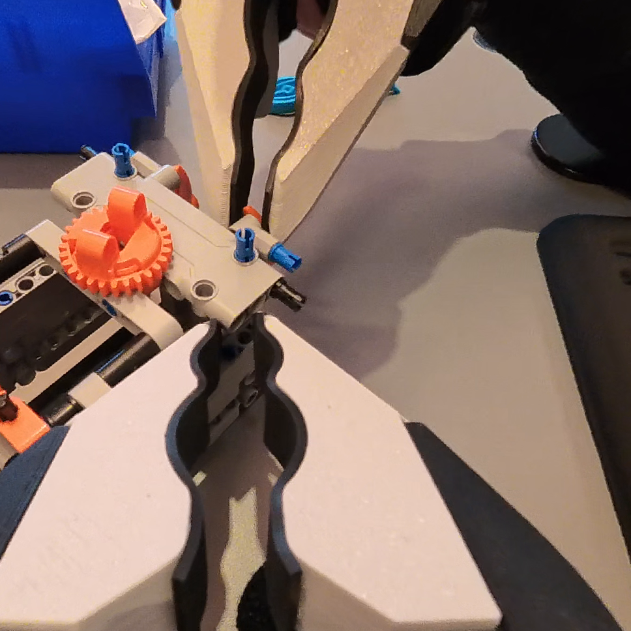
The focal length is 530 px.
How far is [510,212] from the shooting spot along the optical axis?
0.326 meters

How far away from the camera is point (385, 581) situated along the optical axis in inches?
2.60

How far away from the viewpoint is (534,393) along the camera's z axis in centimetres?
25.4

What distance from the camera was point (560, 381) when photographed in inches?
10.24

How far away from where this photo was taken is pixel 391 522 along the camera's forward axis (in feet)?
0.246

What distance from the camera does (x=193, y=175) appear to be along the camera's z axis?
307mm
